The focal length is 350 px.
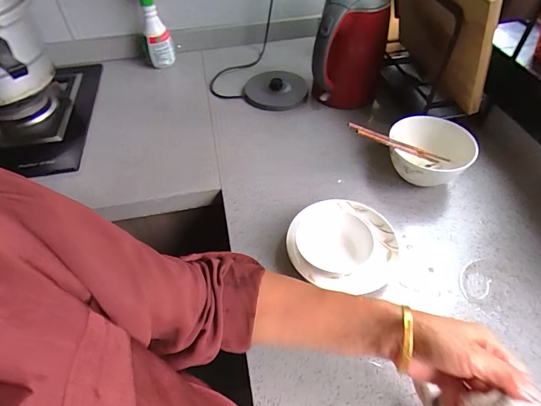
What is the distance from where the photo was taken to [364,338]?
32.3cm

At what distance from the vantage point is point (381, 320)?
31.6 cm

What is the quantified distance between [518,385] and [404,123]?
0.511 m

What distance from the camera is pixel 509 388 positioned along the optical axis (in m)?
0.274

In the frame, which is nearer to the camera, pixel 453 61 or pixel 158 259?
pixel 158 259

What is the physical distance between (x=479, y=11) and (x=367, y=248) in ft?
1.363

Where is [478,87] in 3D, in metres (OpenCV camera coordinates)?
(0.390, -0.216, 0.658)

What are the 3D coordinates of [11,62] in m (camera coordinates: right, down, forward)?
(-0.443, -0.240, 0.600)

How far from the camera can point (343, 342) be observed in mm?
332

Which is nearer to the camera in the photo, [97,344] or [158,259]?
[97,344]

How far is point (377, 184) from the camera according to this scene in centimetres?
67.7

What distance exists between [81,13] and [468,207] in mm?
1167

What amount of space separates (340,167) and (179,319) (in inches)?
19.36

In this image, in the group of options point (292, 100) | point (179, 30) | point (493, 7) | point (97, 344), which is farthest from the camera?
point (179, 30)

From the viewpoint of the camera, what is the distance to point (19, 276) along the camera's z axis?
6.90 inches

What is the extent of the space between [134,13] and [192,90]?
277mm

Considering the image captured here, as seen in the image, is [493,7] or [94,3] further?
[94,3]

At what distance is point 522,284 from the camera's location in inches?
21.38

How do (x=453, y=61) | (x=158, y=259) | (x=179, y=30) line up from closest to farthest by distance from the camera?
(x=158, y=259) < (x=453, y=61) < (x=179, y=30)

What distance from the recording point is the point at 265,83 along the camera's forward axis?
88.8 cm

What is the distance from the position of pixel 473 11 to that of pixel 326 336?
56.7 centimetres

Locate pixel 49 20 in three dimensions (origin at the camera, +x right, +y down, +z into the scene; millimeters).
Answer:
(-581, -478, 921)

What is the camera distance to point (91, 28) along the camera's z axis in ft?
3.456
